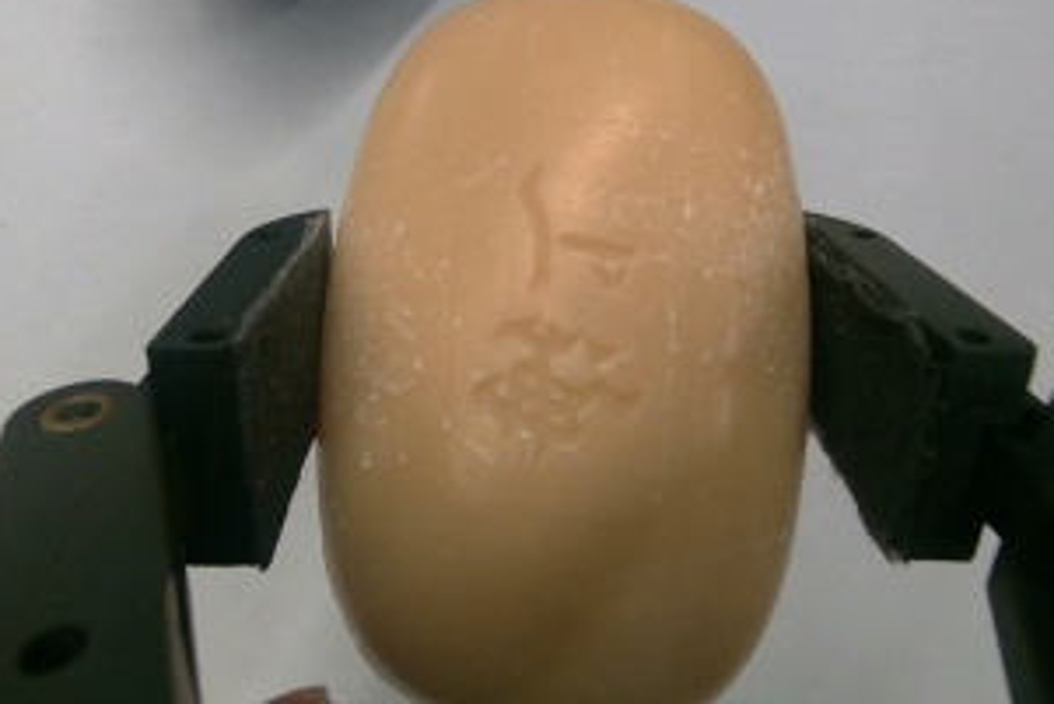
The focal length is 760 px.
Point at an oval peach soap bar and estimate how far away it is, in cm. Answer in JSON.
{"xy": [562, 436], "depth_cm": 7.5}
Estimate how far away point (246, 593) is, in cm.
18.7
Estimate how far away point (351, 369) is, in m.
0.085
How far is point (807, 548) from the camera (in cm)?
18.3
